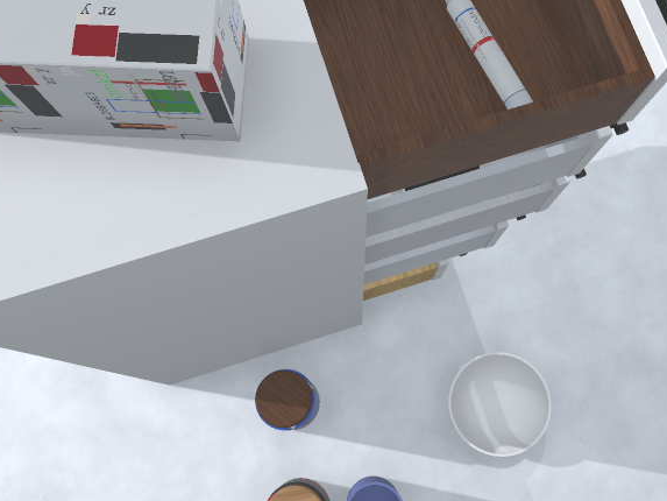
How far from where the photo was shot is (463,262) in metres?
1.02

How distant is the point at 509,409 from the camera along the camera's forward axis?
968mm

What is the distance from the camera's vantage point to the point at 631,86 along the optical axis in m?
0.49

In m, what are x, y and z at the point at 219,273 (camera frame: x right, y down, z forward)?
(-0.079, 0.016, 0.516)

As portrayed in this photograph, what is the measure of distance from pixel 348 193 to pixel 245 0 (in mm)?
143

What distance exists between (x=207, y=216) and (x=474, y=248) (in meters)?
0.51

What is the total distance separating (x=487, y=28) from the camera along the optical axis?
0.56 metres

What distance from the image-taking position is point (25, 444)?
98.2 cm

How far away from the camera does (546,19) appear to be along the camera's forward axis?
1.901ft

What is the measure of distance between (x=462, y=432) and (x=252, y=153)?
24.17 inches

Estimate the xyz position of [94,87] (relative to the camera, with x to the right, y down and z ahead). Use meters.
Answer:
(-0.122, -0.083, 0.383)

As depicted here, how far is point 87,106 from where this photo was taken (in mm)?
406

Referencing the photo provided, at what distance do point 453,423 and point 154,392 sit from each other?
0.40 m

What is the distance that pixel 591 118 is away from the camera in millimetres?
529

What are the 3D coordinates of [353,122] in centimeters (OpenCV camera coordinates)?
(1.5, -9.7, 56.4)

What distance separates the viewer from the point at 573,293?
1.00 meters
